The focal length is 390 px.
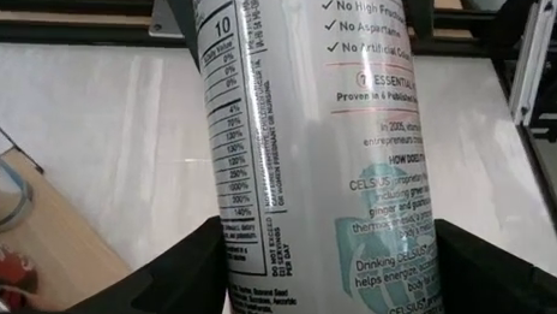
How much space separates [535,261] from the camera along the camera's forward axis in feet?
1.262

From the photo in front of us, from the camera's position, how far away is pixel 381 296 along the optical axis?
7.3cm

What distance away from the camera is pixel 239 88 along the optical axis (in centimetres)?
8.3

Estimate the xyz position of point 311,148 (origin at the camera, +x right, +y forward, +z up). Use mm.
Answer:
(6, 76, 2)

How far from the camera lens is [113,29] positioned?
1.539 ft

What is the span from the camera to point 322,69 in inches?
3.02

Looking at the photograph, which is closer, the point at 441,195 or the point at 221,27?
the point at 221,27

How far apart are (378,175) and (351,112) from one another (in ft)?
0.044

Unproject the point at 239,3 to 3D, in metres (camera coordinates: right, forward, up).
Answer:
(-0.008, 0.082, 0.032)

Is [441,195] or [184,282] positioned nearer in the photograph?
[184,282]

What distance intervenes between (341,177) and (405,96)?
25 mm

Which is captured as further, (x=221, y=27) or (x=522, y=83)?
(x=522, y=83)

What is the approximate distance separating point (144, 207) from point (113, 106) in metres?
0.126

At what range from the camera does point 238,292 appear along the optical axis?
86 mm

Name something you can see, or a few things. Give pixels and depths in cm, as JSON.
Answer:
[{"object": "white can", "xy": [315, 152], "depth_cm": 7.6}]

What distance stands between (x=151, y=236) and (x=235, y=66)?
0.314 meters

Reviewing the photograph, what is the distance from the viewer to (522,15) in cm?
46.3

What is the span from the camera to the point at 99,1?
479 millimetres
